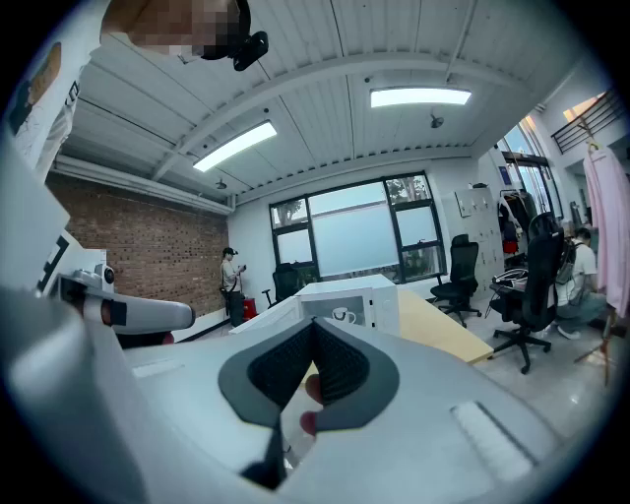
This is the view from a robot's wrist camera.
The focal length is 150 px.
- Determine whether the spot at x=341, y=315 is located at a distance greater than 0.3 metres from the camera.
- Yep.
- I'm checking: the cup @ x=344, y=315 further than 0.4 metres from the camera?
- Yep.
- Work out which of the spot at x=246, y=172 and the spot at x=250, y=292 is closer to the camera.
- The spot at x=246, y=172.
